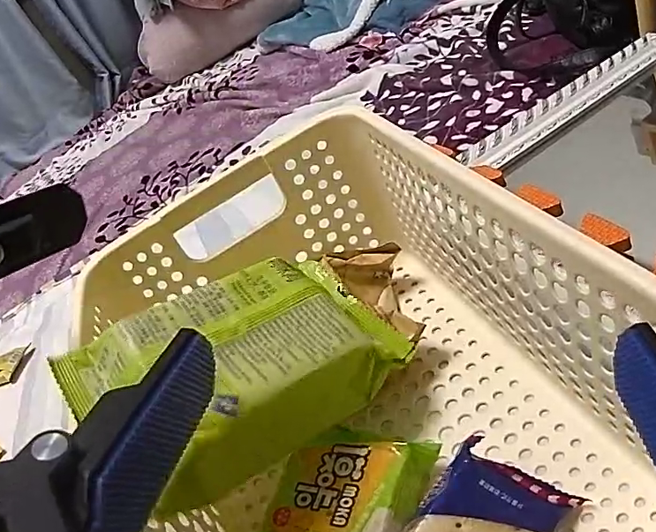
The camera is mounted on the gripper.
Let me know the depth of the point at (x=503, y=35).
(A) 39.3cm (B) 56.3cm (C) 115.3cm (D) 80.5cm
=> (D)
What's the camera's distance to the cream perforated basket at (x=504, y=217)?
(A) 18.5cm (B) 10.4cm
=> (A)
What is the depth value of the point at (x=622, y=158)?
(A) 35.7cm (B) 69.9cm
=> (A)
Distance from camera to the brown packet at (x=367, y=274) minus distance to the green snack bag at (x=248, y=357): what is it?
(A) 17.6cm (B) 30.5cm (C) 52.9cm (D) 10.1cm
=> (D)
50cm — is the yellow-green packet at (x=342, y=498) closer than that to the camera?
(A) Yes (B) No
=> (A)
Where along the depth axis is the point at (x=439, y=154), counting from the camera?
(A) 32.0cm (B) 22.5cm
=> (B)
From the camera's point of view, which is nearer: the point at (x=416, y=412) or the point at (x=303, y=34)?
(A) the point at (x=303, y=34) (B) the point at (x=416, y=412)
=> (B)
Nearer to camera: the point at (x=530, y=415), or the point at (x=59, y=8)?
(A) the point at (x=59, y=8) (B) the point at (x=530, y=415)
=> (B)
